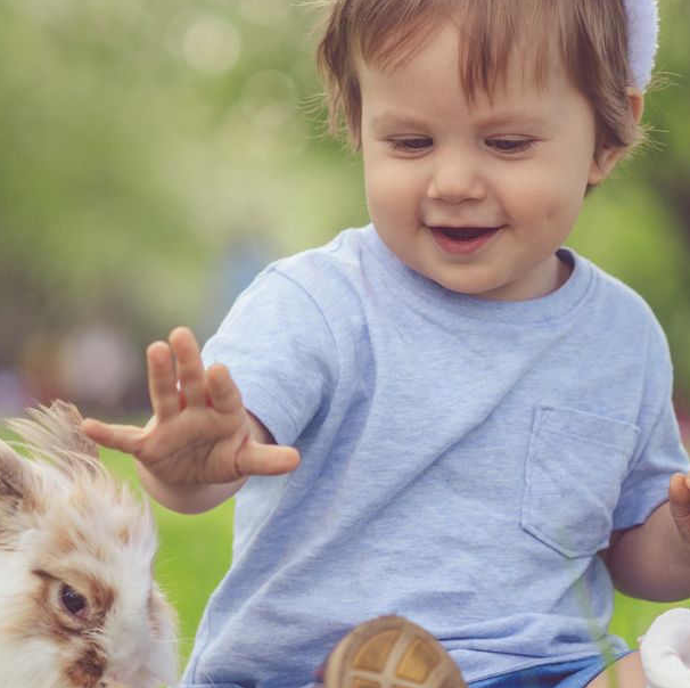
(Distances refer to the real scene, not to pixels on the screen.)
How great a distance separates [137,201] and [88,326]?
16.4 metres

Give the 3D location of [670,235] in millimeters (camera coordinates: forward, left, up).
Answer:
(17355, -3451, 1149)

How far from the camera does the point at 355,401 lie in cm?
258

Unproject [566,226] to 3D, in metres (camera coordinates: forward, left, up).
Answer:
(2.56, -0.35, 0.18)

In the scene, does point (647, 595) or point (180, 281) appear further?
point (180, 281)

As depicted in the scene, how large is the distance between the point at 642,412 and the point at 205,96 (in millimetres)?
11348

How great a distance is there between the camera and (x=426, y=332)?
2.61 metres

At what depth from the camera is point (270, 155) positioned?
74.8 feet

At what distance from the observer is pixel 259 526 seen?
2.59 m

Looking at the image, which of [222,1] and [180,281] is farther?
[180,281]

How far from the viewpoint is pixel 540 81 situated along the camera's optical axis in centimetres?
246

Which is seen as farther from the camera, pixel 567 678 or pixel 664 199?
pixel 664 199

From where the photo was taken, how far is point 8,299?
36238 millimetres

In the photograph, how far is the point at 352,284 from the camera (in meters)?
2.62

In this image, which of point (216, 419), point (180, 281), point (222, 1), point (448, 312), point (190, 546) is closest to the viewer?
point (216, 419)

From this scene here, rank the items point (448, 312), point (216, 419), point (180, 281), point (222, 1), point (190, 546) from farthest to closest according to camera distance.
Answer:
point (180, 281) > point (222, 1) > point (190, 546) > point (448, 312) > point (216, 419)

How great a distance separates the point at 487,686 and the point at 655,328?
0.72 meters

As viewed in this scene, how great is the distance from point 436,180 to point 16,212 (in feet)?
69.9

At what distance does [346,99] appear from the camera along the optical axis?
2693mm

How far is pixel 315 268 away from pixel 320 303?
8cm

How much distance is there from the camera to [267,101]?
39.9 feet

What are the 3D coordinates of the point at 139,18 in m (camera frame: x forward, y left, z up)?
(19.47, 2.42, 3.82)

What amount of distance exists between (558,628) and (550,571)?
10cm
